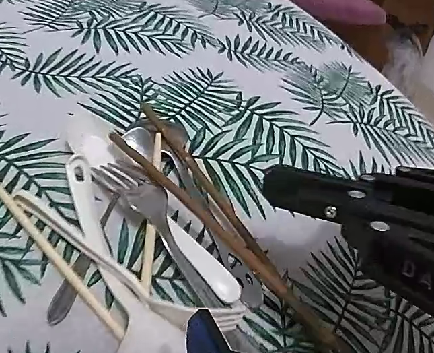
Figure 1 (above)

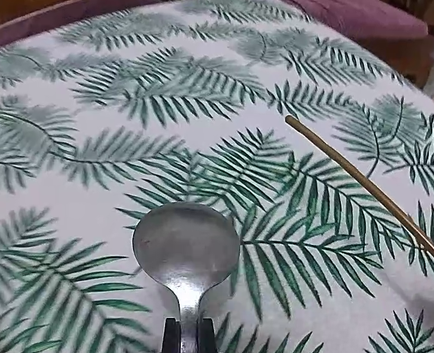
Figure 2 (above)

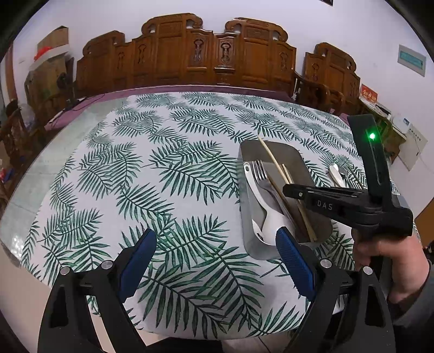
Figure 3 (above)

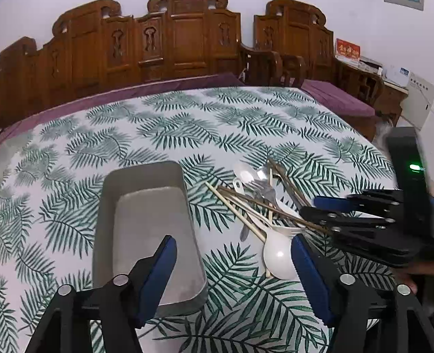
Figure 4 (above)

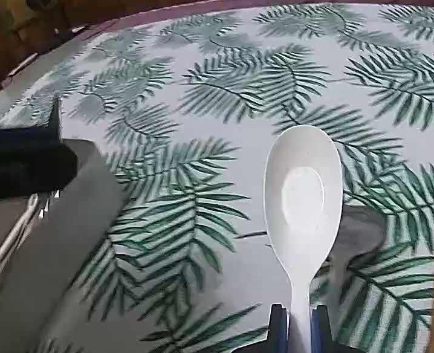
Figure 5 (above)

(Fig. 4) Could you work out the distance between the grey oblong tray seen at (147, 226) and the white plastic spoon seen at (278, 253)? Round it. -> around 7 in
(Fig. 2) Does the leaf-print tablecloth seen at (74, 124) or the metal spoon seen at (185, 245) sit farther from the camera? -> the leaf-print tablecloth
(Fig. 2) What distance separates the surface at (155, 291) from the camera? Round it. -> around 9 in
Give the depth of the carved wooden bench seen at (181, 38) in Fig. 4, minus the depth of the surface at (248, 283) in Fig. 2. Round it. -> 35 in
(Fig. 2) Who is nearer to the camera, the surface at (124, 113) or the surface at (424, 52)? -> the surface at (124, 113)
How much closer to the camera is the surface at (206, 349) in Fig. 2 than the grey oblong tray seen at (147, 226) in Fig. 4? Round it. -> 8 in
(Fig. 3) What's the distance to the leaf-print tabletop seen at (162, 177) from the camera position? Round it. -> around 12 in
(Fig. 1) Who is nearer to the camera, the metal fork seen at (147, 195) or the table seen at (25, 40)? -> the metal fork
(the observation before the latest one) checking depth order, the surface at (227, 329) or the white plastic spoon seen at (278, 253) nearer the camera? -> the surface at (227, 329)
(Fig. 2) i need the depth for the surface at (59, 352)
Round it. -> around 7 in
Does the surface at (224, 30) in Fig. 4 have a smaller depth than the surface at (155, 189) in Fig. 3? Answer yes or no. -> no
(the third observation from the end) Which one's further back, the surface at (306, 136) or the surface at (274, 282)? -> the surface at (306, 136)
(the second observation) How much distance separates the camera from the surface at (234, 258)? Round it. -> around 6 in
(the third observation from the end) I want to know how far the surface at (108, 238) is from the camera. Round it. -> around 8 in
